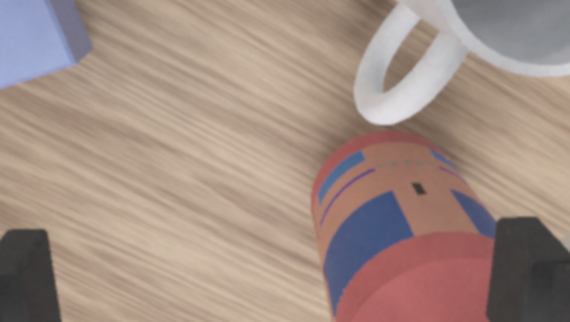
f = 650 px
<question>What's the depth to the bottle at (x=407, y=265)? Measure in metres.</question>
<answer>approx. 0.187 metres</answer>
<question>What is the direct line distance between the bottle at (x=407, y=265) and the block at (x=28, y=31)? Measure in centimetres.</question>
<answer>approx. 15.5 centimetres</answer>
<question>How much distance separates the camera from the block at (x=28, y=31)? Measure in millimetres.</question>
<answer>approx. 233 millimetres</answer>
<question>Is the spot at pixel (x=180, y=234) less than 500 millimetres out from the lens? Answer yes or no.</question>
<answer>yes</answer>
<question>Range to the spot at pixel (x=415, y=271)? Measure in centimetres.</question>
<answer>approx. 18.3 centimetres</answer>
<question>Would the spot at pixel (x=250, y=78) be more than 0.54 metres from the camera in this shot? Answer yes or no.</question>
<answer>no</answer>
